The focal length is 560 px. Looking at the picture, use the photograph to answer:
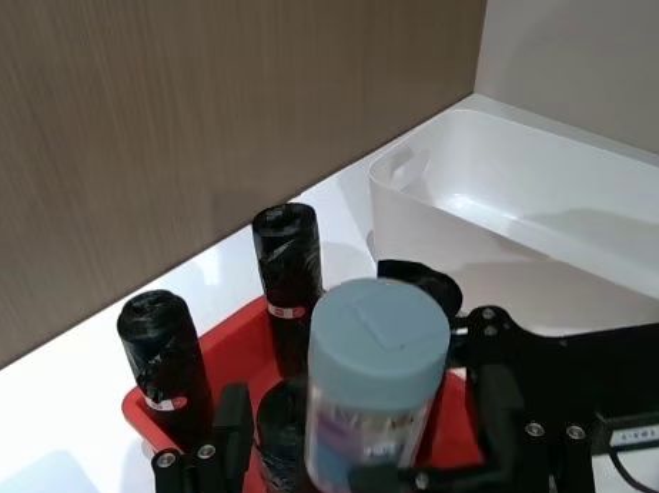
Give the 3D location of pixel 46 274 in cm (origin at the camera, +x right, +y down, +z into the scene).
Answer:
(-25.0, 2.4, 50.2)

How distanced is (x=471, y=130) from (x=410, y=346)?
516 mm

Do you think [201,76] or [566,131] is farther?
[566,131]

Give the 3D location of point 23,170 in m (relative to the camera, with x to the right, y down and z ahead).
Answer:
(-0.242, -0.061, 0.444)

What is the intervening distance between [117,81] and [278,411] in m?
0.33

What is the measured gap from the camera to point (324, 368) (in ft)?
0.58

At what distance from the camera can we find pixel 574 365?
0.23 metres

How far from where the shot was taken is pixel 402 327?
0.18 m

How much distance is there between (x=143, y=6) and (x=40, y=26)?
0.277ft

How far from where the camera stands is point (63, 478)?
43.6 centimetres

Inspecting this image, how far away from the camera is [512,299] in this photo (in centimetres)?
49.0

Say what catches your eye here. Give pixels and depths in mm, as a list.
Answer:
- cotton swab jar [370, 403]: 173 mm

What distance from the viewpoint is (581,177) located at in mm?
584

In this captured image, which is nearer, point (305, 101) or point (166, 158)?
point (166, 158)

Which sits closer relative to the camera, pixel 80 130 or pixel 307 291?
pixel 307 291

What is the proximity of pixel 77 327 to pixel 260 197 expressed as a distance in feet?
0.79

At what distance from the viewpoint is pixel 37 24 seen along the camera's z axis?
40.2 centimetres

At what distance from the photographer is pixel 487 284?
0.50m
